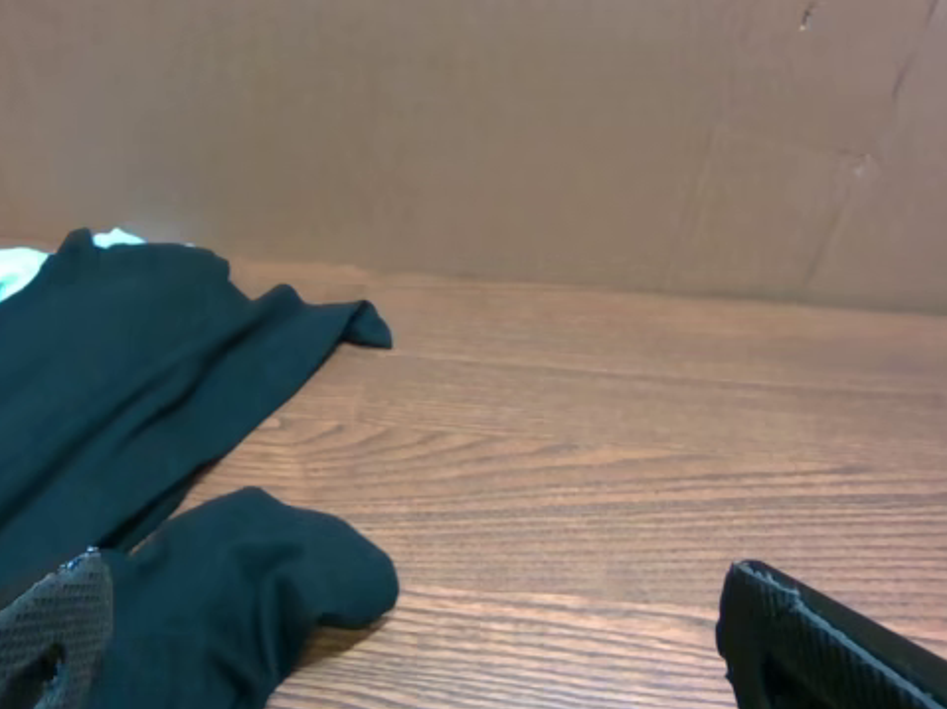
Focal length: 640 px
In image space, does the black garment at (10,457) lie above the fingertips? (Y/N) Y
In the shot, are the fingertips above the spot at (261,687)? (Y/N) Y
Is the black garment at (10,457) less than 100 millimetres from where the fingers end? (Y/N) N
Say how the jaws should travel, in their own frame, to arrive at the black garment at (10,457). 205 millimetres left / 114 millimetres down / 194 millimetres forward
